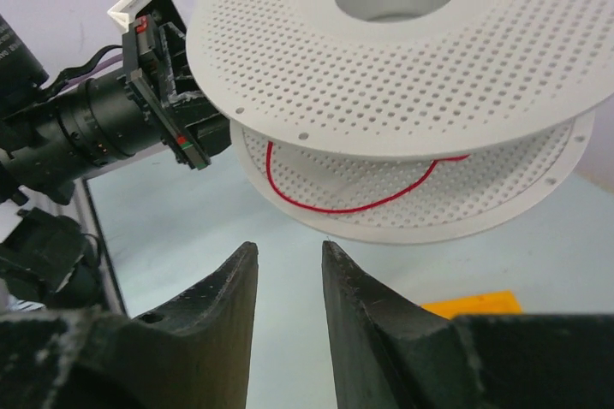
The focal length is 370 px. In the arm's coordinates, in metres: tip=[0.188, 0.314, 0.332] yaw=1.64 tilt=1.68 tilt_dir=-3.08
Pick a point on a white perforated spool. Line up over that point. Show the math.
White perforated spool: pixel (452, 81)
Where the gripper would land: below the image
Gap right in the image ≈ 0.061 m
Gap up in the image ≈ 0.026 m
Image right, in the arm's axes = (cos(yaw), sin(yaw)) = (cos(1.64), sin(1.64)) = (-0.069, 0.998)
Image up, in the arm's axes = (-sin(yaw), cos(yaw)) = (-0.998, -0.069)
Move = gap right · image right + gap up · image up = 0.061 · (-0.069, 0.998) + 0.026 · (-0.998, -0.069) = (-0.030, 0.059) m
New position = tip + move = (0.188, 0.314) + (-0.030, 0.059) = (0.158, 0.373) m
Length of the move = √((-0.030)² + 0.059²) = 0.066 m
Lined up before the move (within 0.02 m)? 0.066 ≥ 0.02, so no
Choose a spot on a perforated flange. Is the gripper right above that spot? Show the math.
Perforated flange: pixel (480, 190)
Where the gripper would land: below the image
Gap right in the image ≈ 0.095 m
Gap up in the image ≈ 0.042 m
Image right, in the arm's axes = (cos(yaw), sin(yaw)) = (cos(1.64), sin(1.64)) = (-0.069, 0.998)
Image up, in the arm's axes = (-sin(yaw), cos(yaw)) = (-0.998, -0.069)
Move = gap right · image right + gap up · image up = 0.095 · (-0.069, 0.998) + 0.042 · (-0.998, -0.069) = (-0.048, 0.092) m
New position = tip + move = (0.188, 0.314) + (-0.048, 0.092) = (0.140, 0.406) m
Length of the move = √((-0.048)² + 0.092²) = 0.104 m
Lined up (within 0.02 m)? 0.104 ≥ 0.02, so no
